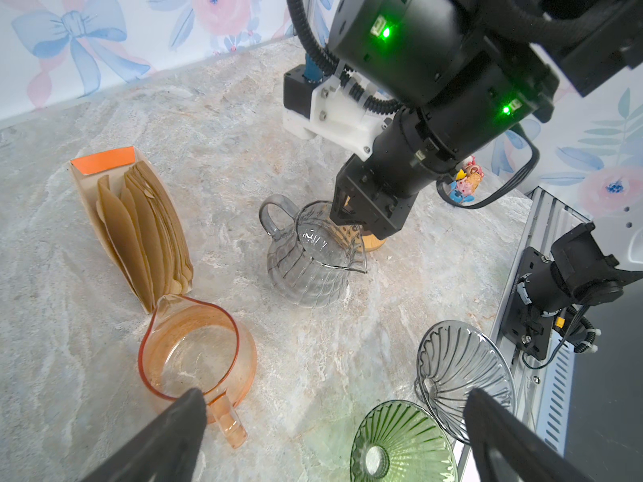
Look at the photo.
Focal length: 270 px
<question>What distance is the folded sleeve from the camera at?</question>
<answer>not in view</answer>
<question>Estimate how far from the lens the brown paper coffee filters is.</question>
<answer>about 0.285 m</answer>
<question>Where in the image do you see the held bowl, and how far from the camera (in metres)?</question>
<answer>not in the image</answer>
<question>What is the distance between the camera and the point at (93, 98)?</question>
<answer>about 0.474 m</answer>
